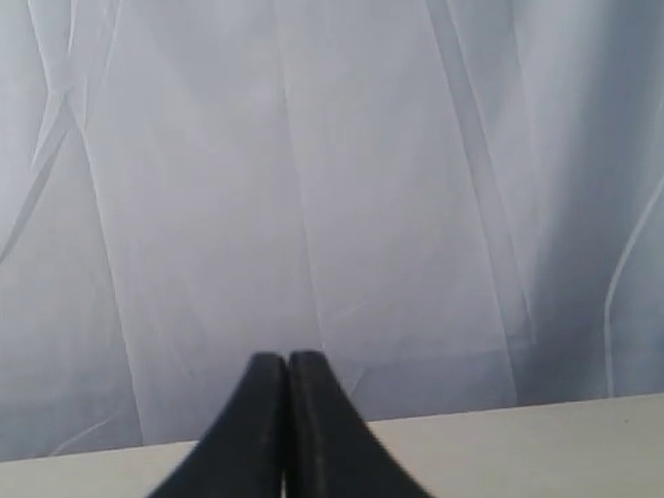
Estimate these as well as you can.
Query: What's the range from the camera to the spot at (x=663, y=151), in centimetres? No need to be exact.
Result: 78 centimetres
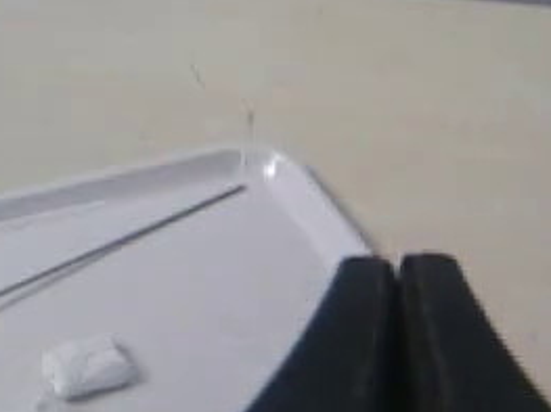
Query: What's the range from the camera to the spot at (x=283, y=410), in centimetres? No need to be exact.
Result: 9 centimetres
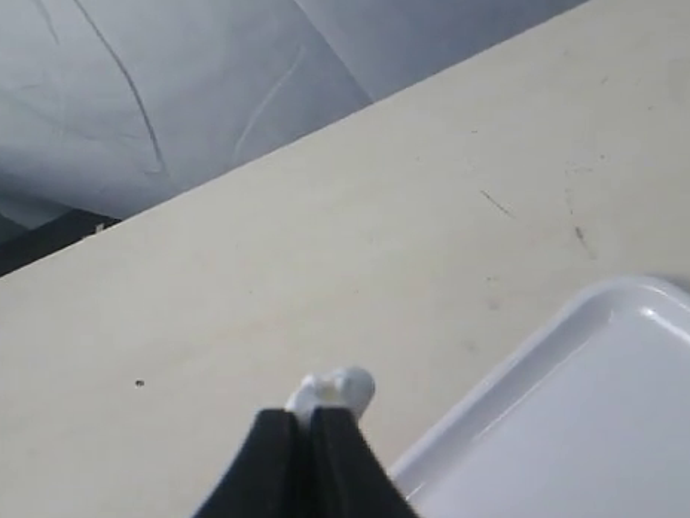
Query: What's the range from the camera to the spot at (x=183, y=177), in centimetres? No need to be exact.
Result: 84 centimetres
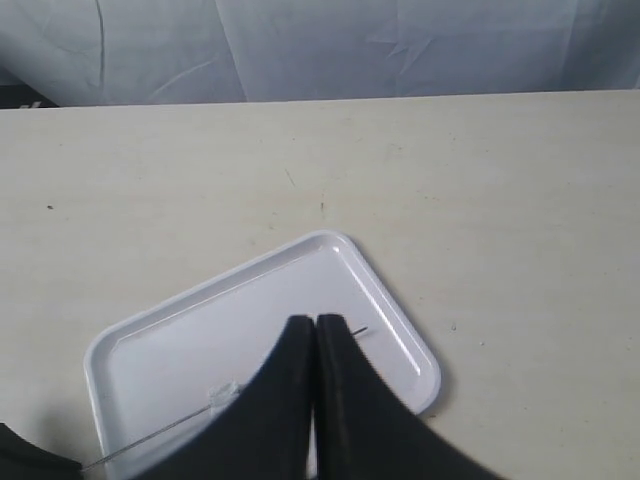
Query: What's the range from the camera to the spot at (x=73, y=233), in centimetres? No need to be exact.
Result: 55 centimetres
